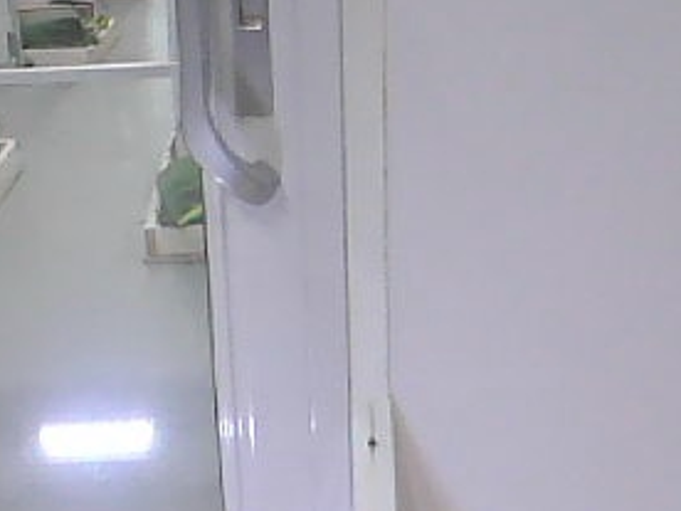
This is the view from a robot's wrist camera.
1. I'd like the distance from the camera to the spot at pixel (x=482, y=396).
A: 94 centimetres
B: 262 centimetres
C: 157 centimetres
A
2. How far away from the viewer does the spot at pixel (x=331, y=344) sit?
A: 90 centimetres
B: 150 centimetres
A
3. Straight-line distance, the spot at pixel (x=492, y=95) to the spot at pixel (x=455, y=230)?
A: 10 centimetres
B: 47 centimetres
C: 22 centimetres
A
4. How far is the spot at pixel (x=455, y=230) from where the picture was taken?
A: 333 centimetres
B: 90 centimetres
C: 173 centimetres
B
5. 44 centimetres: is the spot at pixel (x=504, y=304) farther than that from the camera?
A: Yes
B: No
A
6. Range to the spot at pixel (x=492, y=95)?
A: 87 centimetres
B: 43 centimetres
A
